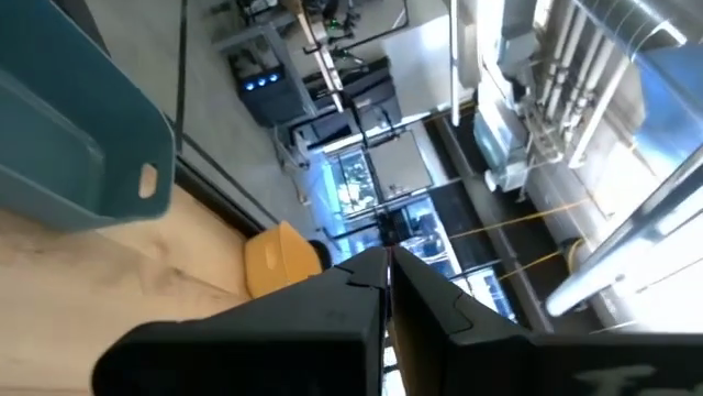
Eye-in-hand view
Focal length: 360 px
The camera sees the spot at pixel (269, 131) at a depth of 4.066 m.
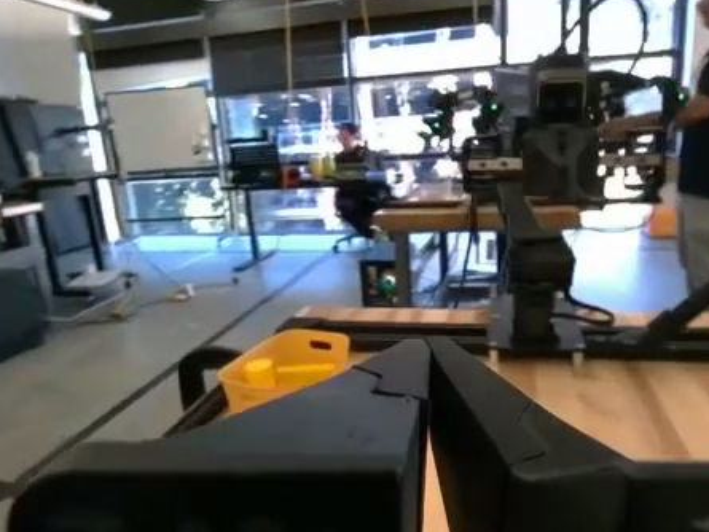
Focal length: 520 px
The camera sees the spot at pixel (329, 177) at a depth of 4.438 m.
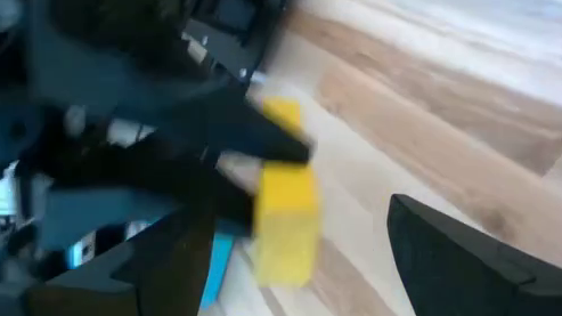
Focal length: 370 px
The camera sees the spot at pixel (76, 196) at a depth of 0.120 m.
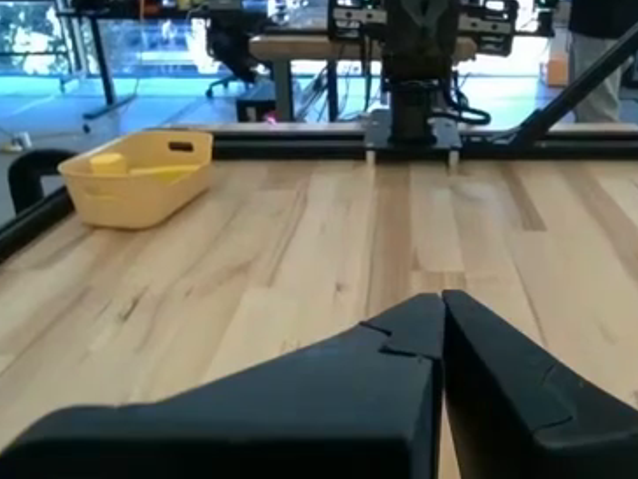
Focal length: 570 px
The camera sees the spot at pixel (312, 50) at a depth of 2.040 m.
